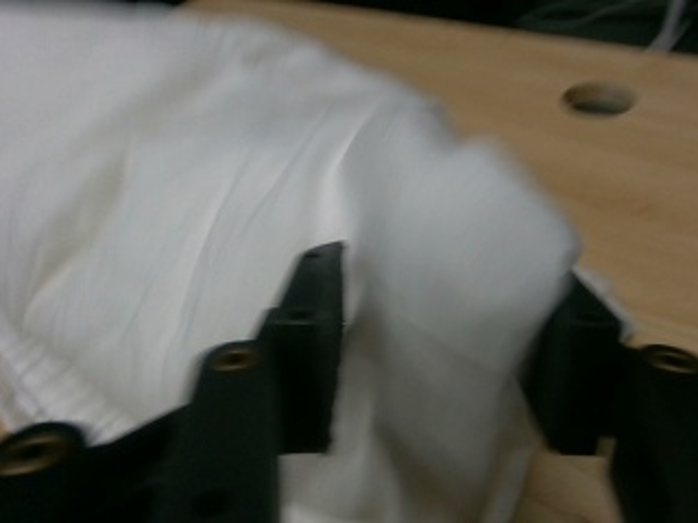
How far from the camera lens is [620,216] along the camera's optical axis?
0.834 feet

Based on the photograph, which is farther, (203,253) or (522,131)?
(522,131)

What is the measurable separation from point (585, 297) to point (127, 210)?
0.16 m

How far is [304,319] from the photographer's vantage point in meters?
0.07

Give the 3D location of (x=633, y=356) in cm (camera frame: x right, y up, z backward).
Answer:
(4.3, -1.4, -6.8)

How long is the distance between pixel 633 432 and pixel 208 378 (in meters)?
0.06

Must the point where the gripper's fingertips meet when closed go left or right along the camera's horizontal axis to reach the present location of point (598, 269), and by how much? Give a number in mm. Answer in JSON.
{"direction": "right", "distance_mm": 112}

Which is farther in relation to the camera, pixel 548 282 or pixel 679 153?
pixel 679 153

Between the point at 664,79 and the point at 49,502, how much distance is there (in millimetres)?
423

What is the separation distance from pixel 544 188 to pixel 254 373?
0.848 feet

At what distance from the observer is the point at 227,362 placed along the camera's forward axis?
7.0cm

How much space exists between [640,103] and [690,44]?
5.118 ft

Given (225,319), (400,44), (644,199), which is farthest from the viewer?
(400,44)

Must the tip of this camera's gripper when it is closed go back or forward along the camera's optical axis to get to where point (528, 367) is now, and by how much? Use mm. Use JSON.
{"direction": "back", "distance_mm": 27}

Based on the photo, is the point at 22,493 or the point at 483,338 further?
the point at 483,338

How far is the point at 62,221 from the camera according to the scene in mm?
180

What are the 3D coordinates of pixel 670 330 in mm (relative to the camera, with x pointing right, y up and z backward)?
(145, -31, -204)

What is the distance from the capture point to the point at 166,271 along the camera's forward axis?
156 mm

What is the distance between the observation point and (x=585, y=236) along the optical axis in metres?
0.25

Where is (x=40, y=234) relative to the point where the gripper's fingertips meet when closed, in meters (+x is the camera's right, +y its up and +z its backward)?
(-0.129, 0.016, -0.069)

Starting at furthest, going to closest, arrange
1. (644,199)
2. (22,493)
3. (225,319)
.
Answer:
(644,199) → (225,319) → (22,493)

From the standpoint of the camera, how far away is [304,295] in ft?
0.27

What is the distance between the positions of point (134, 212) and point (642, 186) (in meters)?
0.27

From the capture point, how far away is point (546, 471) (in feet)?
0.56

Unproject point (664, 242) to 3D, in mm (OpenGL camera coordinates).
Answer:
(164, 10, -236)

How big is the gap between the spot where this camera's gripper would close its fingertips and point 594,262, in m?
0.17

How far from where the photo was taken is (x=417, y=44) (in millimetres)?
443
